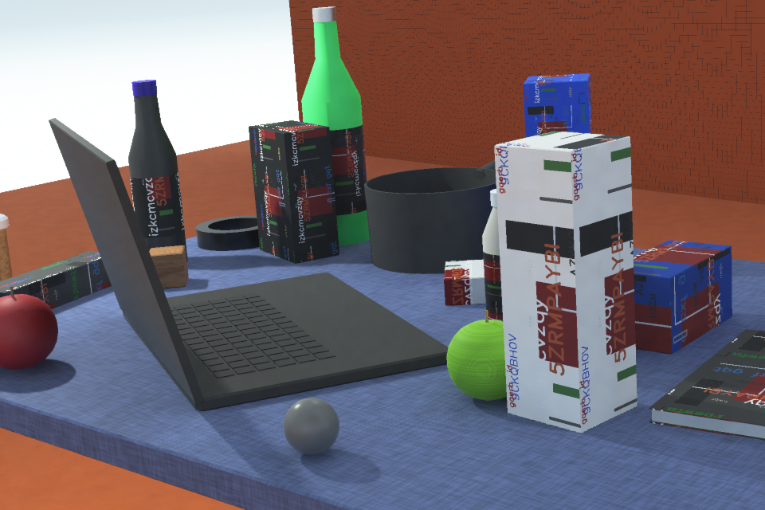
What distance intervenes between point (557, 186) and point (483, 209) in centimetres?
54.3

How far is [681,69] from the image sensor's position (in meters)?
4.828

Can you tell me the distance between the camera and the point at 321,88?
1.634 metres

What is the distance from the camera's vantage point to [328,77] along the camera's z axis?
1635mm

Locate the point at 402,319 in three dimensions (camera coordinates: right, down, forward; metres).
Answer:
(0.020, 0.064, 1.279)

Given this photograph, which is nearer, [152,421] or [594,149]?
[594,149]

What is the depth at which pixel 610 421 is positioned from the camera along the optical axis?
3.306 feet

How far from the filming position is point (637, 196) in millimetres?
4969

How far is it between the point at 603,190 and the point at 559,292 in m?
0.084

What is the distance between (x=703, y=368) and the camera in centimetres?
107.7

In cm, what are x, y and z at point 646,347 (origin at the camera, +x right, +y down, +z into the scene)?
(23.8, 8.4, 117.0)

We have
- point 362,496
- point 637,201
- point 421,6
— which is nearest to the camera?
point 362,496

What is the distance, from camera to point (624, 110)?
5.079m

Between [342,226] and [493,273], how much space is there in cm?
47.8

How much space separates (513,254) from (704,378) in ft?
0.648

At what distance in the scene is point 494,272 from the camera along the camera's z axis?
47.94 inches

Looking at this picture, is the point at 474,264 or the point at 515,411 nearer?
the point at 515,411
